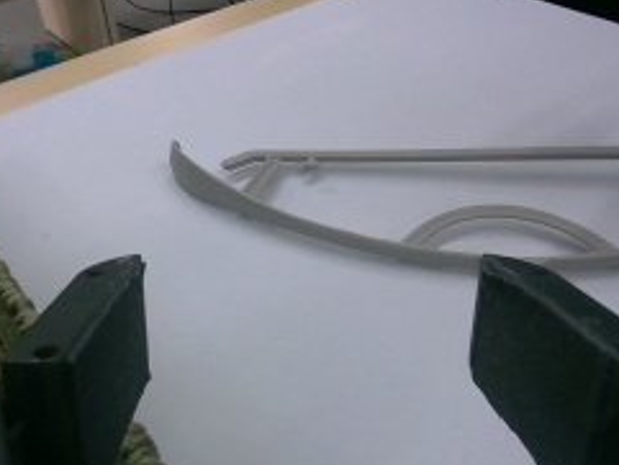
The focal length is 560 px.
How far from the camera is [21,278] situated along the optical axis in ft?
1.016

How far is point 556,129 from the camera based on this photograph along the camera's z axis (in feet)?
1.429

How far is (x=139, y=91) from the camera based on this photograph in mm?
465

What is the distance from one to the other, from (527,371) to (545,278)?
1.5 centimetres

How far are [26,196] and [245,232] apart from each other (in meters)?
0.154

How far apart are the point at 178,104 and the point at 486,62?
273 millimetres

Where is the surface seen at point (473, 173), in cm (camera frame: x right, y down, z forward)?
(11.2, -4.0, 39.4)

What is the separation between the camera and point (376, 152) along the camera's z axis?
15.50 inches

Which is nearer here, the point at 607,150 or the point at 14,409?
the point at 14,409

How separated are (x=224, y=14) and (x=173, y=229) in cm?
37.5

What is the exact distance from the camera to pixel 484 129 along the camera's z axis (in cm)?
43.4

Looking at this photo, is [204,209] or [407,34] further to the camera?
[407,34]

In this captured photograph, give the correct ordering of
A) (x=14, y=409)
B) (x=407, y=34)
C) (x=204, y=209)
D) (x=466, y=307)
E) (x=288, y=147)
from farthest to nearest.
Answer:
(x=407, y=34) > (x=288, y=147) > (x=204, y=209) > (x=466, y=307) > (x=14, y=409)

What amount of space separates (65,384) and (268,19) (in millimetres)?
559

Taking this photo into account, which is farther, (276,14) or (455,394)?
(276,14)

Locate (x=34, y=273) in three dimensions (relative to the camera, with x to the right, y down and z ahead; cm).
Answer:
(-16.1, 2.4, 31.3)

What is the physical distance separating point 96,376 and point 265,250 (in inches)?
10.23

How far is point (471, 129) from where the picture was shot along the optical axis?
43.4 cm

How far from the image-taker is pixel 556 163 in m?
0.406

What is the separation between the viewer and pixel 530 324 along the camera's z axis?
0.087 m

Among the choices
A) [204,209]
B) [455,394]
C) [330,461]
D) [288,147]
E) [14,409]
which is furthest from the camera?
[288,147]

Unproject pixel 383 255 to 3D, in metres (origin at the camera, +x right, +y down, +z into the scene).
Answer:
(0.043, 0.014, 0.332)

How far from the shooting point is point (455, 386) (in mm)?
271
